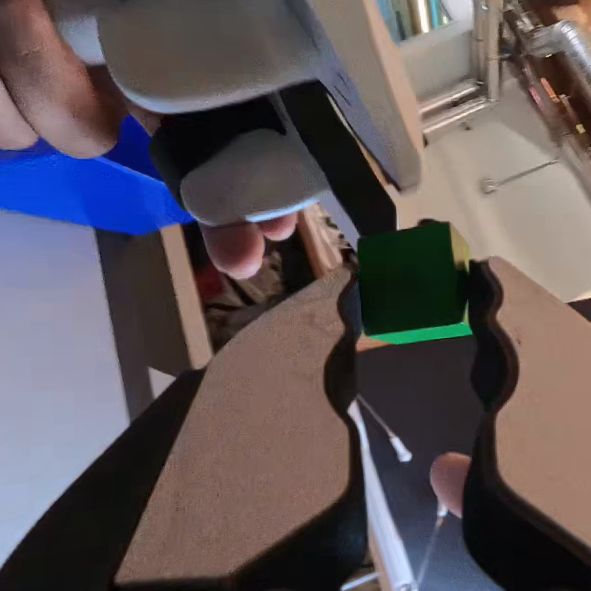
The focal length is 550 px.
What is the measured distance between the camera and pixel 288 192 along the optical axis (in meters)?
0.178

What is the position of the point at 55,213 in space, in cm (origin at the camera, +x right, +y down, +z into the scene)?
(-18.4, -6.6, 50.9)

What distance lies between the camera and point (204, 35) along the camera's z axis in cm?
12.7

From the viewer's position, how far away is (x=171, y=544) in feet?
0.232

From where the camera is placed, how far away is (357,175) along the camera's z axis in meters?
0.173

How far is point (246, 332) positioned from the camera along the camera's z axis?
108mm

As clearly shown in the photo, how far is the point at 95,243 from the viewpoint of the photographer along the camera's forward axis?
22.78 inches

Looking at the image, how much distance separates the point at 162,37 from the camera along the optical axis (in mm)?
128

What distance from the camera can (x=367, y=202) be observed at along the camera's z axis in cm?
17.1

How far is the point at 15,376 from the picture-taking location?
408 millimetres
